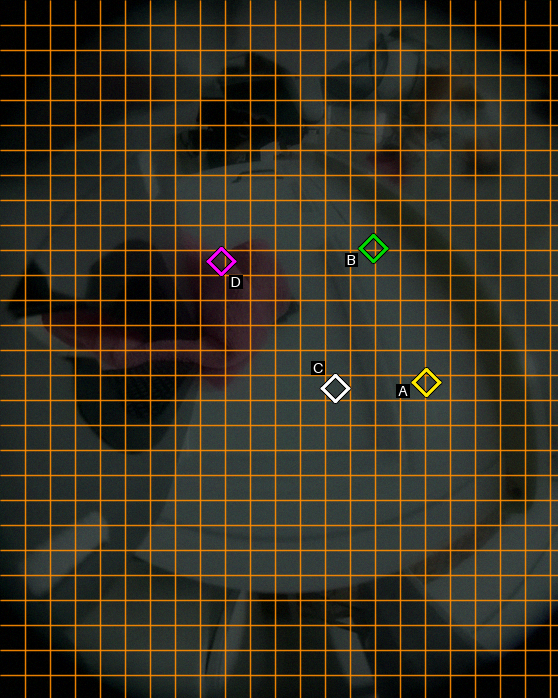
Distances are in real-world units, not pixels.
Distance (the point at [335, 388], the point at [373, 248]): 17 centimetres
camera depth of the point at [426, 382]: 9 centimetres
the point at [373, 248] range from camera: 16 centimetres
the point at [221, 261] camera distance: 7 centimetres
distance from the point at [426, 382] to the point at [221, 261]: 15 centimetres
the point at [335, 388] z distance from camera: 10 centimetres
